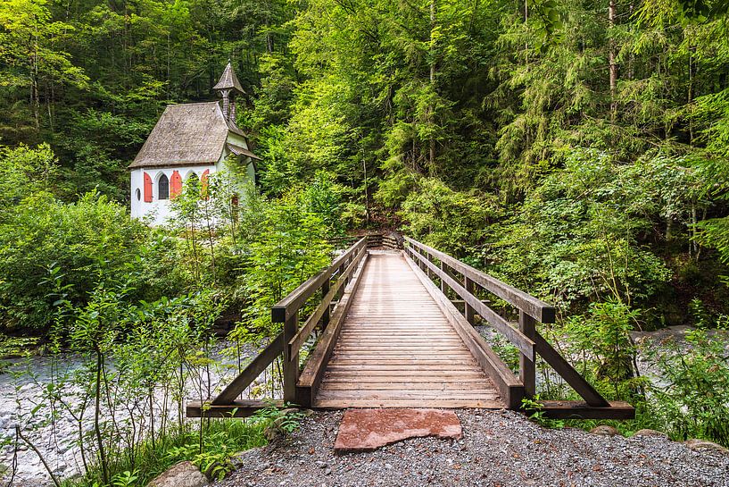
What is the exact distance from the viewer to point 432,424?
2740mm

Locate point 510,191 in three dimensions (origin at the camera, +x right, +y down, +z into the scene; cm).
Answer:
(543, -192, 1330)

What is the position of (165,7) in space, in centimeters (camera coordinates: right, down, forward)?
(-1737, -2057, 3128)

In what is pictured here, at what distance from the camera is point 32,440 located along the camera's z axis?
5.78 meters

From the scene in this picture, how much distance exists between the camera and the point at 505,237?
9969 millimetres

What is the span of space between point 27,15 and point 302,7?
19.7 m

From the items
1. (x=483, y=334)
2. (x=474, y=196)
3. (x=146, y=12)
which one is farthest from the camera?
(x=146, y=12)

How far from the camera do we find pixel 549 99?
11562mm

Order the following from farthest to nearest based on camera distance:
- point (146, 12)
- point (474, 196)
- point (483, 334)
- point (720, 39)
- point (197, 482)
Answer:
point (146, 12), point (474, 196), point (483, 334), point (720, 39), point (197, 482)

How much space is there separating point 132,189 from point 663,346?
28.6m

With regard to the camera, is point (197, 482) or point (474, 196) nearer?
point (197, 482)

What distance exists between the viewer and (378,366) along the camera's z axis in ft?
13.1

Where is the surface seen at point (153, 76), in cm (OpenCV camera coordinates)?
(-1743, -1375, 2953)

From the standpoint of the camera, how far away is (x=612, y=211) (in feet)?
20.9

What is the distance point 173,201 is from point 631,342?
12.7m

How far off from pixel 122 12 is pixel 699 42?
38593mm

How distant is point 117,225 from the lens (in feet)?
37.3

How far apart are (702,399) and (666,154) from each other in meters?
6.34

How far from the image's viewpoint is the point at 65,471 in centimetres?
474

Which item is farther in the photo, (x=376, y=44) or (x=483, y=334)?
(x=376, y=44)

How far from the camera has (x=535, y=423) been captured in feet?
9.25

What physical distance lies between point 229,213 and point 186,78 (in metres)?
26.8

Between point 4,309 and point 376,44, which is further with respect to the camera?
point 376,44
